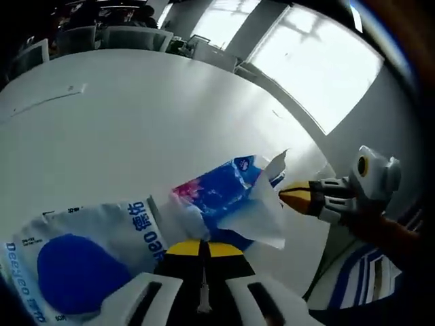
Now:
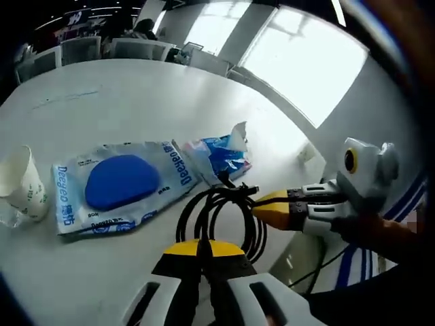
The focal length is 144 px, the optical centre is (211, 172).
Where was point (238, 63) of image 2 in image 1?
[246, 59]
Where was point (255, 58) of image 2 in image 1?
[265, 55]
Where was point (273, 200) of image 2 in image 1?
moved
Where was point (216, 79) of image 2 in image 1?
[223, 75]
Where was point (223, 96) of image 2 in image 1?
[232, 97]
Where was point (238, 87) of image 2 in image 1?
[247, 87]
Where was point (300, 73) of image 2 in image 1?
[312, 75]
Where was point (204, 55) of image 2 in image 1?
[211, 48]
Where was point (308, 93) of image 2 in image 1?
[320, 97]
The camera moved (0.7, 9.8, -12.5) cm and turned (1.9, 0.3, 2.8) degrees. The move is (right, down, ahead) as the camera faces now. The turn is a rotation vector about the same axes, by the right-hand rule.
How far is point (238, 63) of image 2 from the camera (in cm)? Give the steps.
In image 1: (246, 59)
Lens distortion: too large to triangulate
Depth by eye ≈ 209.6 cm
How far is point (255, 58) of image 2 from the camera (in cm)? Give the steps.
In image 1: (265, 55)
Lens distortion: too large to triangulate
Depth by eye ≈ 189.8 cm
